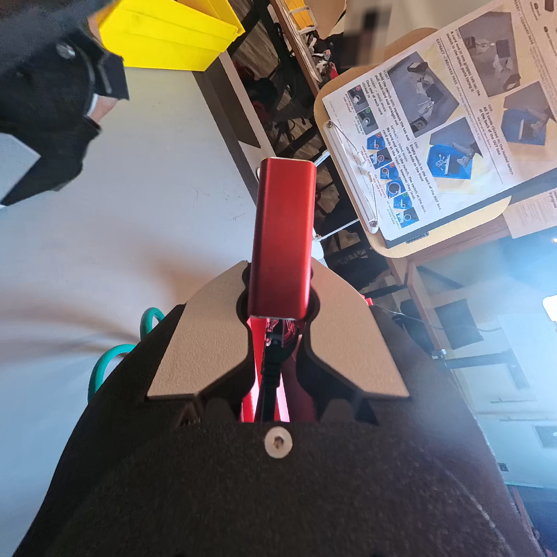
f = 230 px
The Euclidean distance from the surface at 427,372 to the surface at 475,146 measures 49.2 cm.
The Euclidean distance from the surface at 182,459 to the surface at 131,177 measures 29.5 cm.
The Euclidean distance from the surface at 441,388 to the surface at 256,290 measures 6.3 cm.
